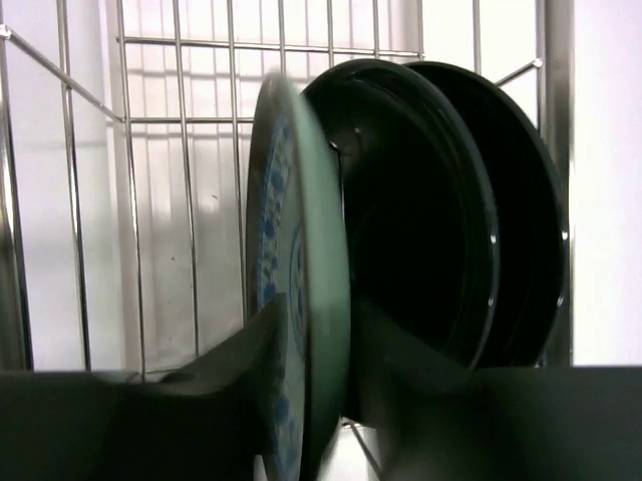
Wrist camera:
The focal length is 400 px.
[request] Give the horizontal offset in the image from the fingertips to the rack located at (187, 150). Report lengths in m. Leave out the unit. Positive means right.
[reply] -0.078
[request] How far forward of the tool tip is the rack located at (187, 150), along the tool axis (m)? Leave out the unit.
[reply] 0.110
